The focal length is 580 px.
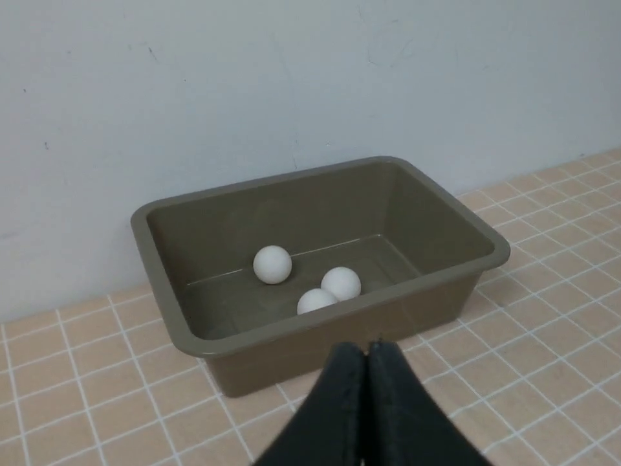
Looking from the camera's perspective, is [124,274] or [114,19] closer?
[114,19]

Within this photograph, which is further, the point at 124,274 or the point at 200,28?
the point at 124,274

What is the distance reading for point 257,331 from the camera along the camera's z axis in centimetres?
43.3

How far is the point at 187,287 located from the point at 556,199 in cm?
49.0

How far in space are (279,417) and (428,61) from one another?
418 mm

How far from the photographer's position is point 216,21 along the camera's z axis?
535 mm

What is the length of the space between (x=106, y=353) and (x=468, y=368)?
1.075 feet

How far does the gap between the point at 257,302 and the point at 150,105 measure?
21.4 cm

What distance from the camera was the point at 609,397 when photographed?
0.484m

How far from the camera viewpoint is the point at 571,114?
802 mm

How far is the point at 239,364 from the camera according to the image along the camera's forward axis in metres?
0.458

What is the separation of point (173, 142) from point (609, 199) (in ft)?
1.857

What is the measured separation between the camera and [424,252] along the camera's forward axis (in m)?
0.623

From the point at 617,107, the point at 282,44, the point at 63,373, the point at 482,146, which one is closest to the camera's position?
the point at 63,373

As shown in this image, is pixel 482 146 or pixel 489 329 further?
pixel 482 146

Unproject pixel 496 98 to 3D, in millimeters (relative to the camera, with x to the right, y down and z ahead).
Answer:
(234, -170, 725)

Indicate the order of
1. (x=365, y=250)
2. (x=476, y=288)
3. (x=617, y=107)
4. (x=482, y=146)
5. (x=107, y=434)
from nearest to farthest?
(x=107, y=434) → (x=476, y=288) → (x=365, y=250) → (x=482, y=146) → (x=617, y=107)

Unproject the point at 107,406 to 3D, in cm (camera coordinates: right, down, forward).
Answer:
(-16.6, 14.2, 49.4)

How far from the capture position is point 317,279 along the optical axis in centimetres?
62.8

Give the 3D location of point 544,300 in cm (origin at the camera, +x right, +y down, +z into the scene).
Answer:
(24.4, 7.0, 59.2)

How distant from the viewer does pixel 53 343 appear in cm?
55.7

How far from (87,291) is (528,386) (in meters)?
0.439

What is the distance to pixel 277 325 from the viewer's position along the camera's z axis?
1.438 ft
